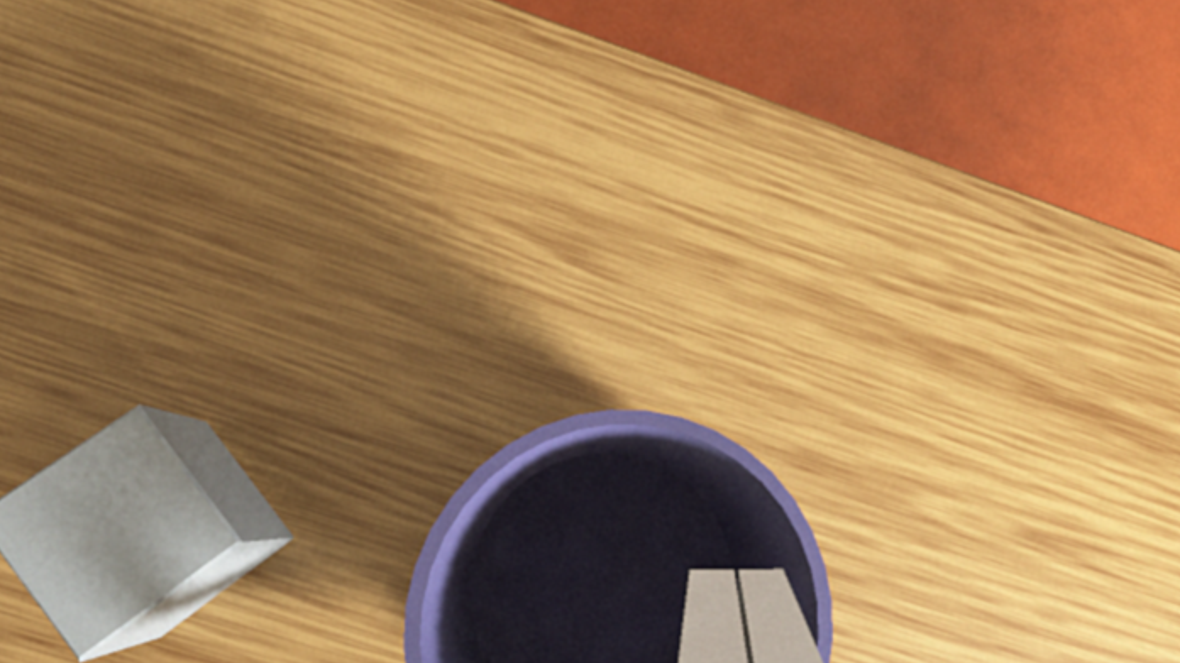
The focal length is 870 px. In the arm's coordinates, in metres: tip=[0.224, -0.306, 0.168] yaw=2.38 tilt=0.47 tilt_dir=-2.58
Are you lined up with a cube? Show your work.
Cube: at (132, 530)
Going straight down, the gripper lands at: (652, 563)
Gap right in the image ≈ -0.127 m
Gap up in the image ≈ 0.012 m
Image right, in the arm's axes = (cos(yaw), sin(yaw)) = (cos(2.38), sin(2.38)) = (-0.724, 0.690)
Image up, in the arm's axes = (-sin(yaw), cos(yaw)) = (-0.690, -0.724)
Move = gap right * image right + gap up * image up = -0.127 * (-0.724, 0.690) + 0.012 * (-0.690, -0.724) = (0.084, -0.096) m
Goal = tip + move = (0.224, -0.306) + (0.084, -0.096) = (0.308, -0.402) m
Length of the move = sqrt(0.084^2 + (-0.096)^2) = 0.128 m
Lined up (within 0.02 m)? 0.128 >= 0.02, so no
